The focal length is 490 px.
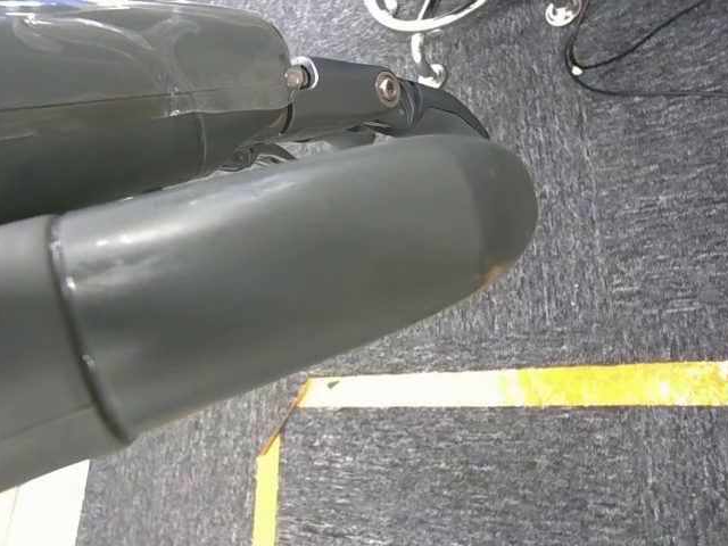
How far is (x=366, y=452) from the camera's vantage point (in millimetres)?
586

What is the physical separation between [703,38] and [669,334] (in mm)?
306

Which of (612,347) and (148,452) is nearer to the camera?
(612,347)

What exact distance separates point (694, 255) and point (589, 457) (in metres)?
0.211

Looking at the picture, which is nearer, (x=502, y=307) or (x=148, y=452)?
(x=502, y=307)

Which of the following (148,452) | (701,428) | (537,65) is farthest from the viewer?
(148,452)

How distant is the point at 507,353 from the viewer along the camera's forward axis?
525mm

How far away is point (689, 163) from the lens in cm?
47.8

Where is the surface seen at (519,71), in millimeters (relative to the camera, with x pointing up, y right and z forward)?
(247, 190, 602)

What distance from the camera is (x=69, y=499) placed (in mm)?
903

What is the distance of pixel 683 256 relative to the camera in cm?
46.0

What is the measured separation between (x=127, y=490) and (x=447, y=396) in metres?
0.608

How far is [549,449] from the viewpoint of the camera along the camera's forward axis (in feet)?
1.568

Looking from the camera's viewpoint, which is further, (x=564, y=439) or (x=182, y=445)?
(x=182, y=445)

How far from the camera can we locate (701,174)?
18.49 inches

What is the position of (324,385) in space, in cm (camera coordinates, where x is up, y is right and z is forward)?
(-14.6, -5.1, 63.6)

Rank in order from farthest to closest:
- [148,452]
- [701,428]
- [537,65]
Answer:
[148,452] > [537,65] > [701,428]

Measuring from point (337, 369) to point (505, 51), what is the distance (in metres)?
0.454

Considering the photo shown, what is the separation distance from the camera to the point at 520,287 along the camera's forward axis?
537mm

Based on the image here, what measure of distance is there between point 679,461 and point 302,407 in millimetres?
420

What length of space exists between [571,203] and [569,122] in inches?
3.83

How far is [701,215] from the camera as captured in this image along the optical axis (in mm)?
461

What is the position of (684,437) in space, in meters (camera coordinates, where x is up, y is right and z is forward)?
(-0.142, 0.277, 0.424)
